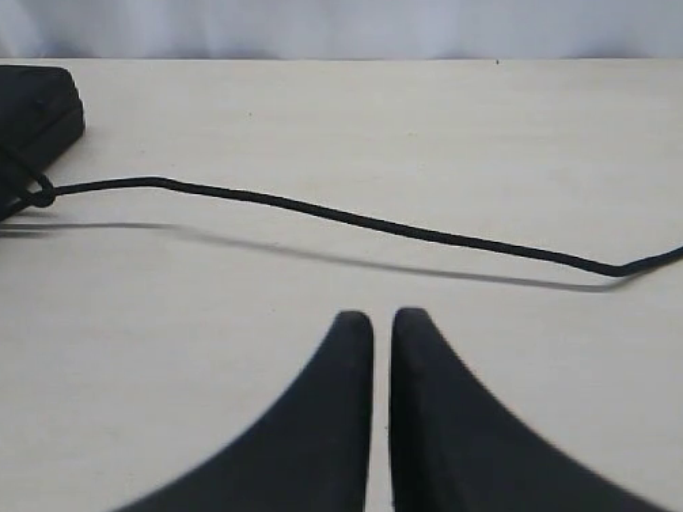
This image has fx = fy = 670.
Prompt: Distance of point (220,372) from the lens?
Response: It's about 36.5 centimetres away.

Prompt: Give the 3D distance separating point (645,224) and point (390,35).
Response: Close to 35.1 centimetres.

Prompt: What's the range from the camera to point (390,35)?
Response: I'd say 69.3 centimetres.

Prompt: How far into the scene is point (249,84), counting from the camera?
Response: 66.7 centimetres.

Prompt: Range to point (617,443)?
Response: That's 32.4 centimetres.

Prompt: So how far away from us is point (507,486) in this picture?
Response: 6.4 centimetres from the camera.

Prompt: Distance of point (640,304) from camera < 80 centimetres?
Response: Yes.

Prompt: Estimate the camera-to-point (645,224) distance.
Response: That's 46.3 centimetres.

